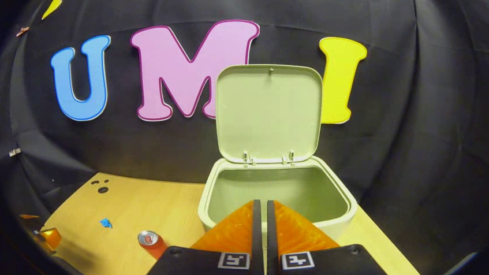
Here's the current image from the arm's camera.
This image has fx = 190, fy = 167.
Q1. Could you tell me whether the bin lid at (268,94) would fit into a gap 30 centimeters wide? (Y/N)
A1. Y

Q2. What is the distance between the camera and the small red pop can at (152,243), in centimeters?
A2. From the viewpoint of this photo, the small red pop can at (152,243) is 25.7 centimeters away.

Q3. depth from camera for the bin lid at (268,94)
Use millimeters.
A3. The camera is separated from the bin lid at (268,94) by 309 millimeters.

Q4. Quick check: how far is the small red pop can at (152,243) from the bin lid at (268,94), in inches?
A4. The Euclidean distance from the small red pop can at (152,243) to the bin lid at (268,94) measures 16.7 inches.

